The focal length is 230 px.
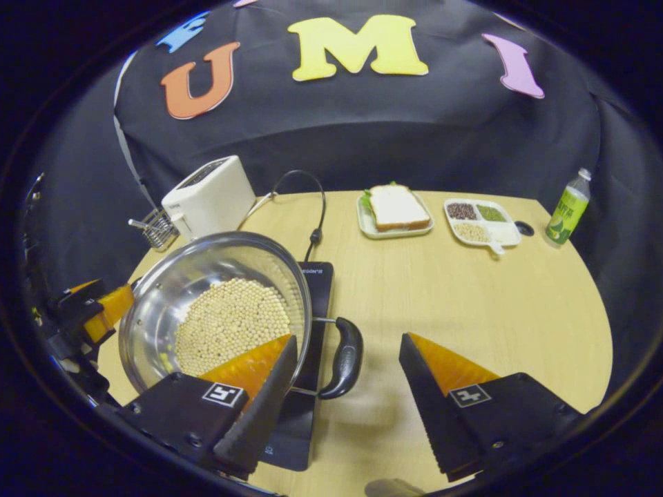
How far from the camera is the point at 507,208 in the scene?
0.436m

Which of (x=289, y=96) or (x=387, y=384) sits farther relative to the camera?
(x=289, y=96)

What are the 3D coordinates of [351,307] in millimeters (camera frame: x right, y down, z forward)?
(30, 100, 320)

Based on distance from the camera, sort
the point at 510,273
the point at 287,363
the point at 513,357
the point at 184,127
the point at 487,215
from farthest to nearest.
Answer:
the point at 184,127, the point at 487,215, the point at 510,273, the point at 513,357, the point at 287,363

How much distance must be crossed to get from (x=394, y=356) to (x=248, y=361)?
0.697 ft

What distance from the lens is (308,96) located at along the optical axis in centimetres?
45.9

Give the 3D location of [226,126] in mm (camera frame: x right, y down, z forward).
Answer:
(-326, -417, 522)

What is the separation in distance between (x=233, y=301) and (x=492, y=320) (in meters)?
0.371

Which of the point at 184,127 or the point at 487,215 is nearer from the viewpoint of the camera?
the point at 487,215

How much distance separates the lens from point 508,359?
0.651ft

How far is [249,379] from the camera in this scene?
0.086 meters

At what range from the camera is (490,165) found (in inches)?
20.50

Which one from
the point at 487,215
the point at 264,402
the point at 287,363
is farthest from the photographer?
the point at 487,215

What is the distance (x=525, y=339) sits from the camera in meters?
0.210

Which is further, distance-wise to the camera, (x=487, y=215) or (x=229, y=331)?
(x=487, y=215)

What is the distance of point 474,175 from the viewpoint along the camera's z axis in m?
0.563

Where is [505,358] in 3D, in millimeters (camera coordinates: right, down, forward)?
(239, 175, 202)

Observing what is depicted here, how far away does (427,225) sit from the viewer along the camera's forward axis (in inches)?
15.82

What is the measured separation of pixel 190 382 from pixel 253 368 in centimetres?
3.9

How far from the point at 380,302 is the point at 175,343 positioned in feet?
1.012

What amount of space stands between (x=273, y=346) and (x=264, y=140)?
0.637m

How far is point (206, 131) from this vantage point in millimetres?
528

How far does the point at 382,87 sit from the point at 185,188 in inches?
21.66
